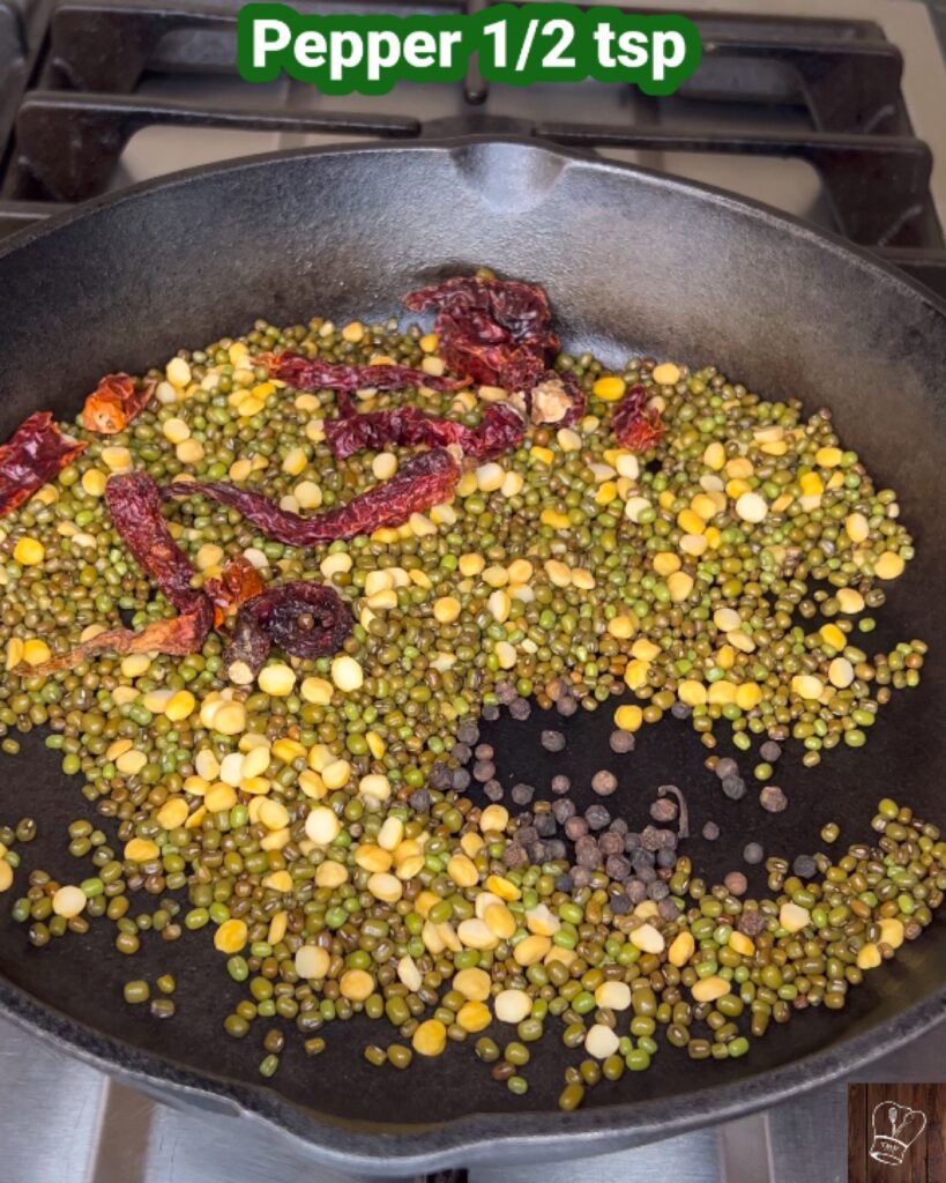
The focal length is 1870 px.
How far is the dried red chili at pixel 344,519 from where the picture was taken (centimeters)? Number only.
46.6

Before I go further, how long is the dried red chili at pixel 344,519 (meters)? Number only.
0.072

